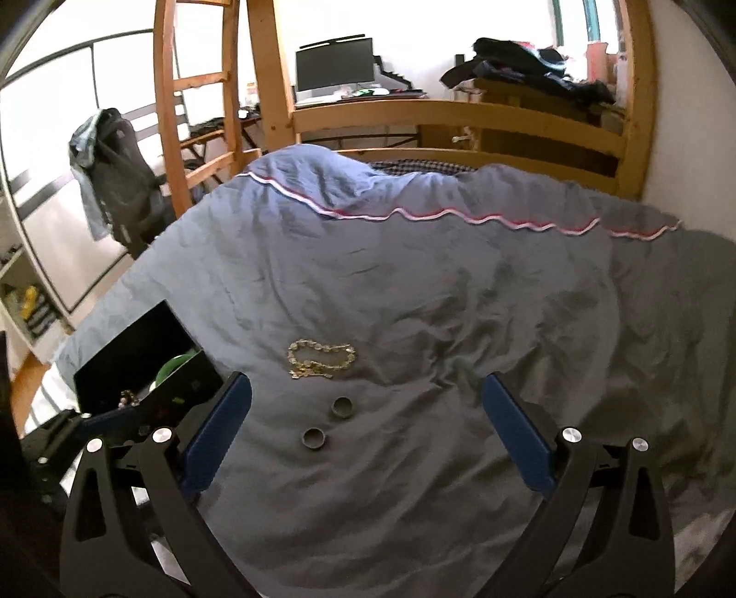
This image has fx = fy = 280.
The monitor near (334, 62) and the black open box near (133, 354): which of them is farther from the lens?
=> Looks like the monitor.
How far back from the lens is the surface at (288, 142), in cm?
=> Looks like 73.6 centimetres.
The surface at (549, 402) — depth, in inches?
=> Maybe 7.8 inches.
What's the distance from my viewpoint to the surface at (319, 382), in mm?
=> The camera is 270 millimetres from the surface at (319, 382).
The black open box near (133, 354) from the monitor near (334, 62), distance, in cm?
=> 188.0 centimetres
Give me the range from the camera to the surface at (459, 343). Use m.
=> The surface at (459, 343) sits about 0.271 metres away.
